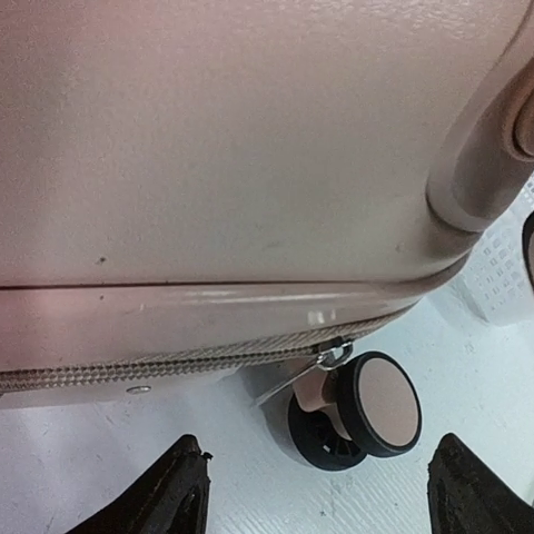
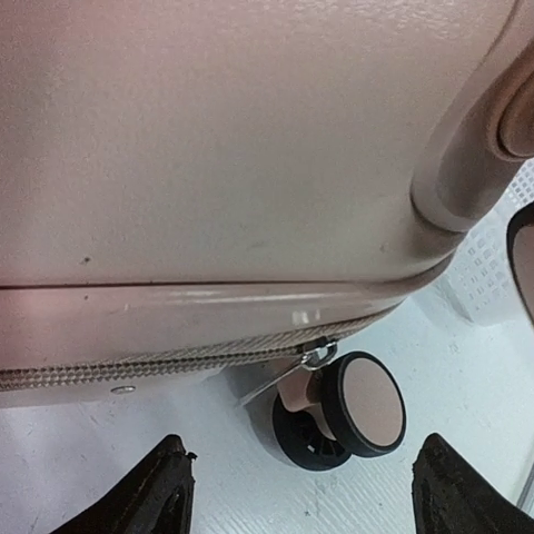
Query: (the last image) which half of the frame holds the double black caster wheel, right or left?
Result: right
